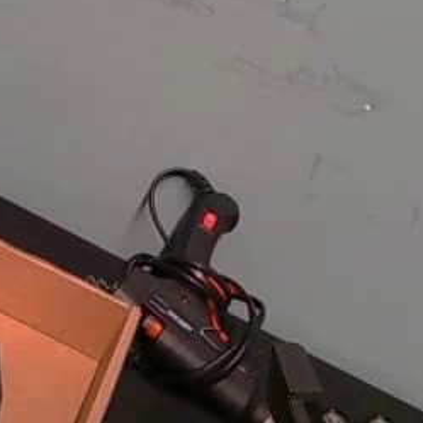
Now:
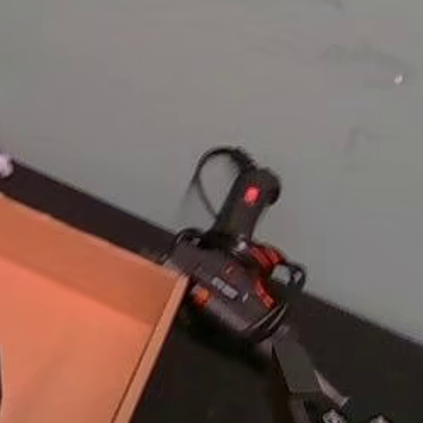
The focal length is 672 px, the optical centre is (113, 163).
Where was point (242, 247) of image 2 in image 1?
[198, 276]
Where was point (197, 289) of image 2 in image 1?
[150, 322]
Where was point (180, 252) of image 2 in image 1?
[132, 280]
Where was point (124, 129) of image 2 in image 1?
[73, 144]
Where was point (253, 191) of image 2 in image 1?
[211, 217]
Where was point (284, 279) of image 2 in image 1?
[241, 314]
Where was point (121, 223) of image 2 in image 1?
[64, 245]
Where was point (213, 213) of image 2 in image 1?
[165, 239]
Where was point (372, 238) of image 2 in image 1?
[328, 273]
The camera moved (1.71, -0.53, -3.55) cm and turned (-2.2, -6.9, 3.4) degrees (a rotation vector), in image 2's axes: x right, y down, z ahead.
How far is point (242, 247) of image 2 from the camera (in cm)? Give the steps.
Match in image 1: (198, 276)
Lens distortion: small
Without the rotation = (198, 276) rotated by (2.2, 6.9, -3.4) degrees = (287, 244)
Shift in x = 287 - 242 = 45 px
Pixels from centre = 287 - 113 = 174 px
Depth = (focal length * move right - pixels from centre * move ahead) / shift = (672 * 1.71 - 174 * (-3.55)) / 45 = (1149.12 - (-617.7)) / 45 = 1766.82 / 45 = 39.3 cm
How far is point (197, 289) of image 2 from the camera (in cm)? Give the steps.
Match in image 1: (150, 322)
Lens distortion: small
Without the rotation = (150, 322) rotated by (2.2, 6.9, -3.4) degrees = (240, 292)
Shift in x = 240 - 197 = 43 px
Pixels from centre = 240 - 113 = 127 px
Depth = (focal length * move right - pixels from centre * move ahead) / shift = (672 * 1.71 - 127 * (-3.55)) / 43 = (1149.12 - (-450.85)) / 43 = 1599.97 / 43 = 37.2 cm
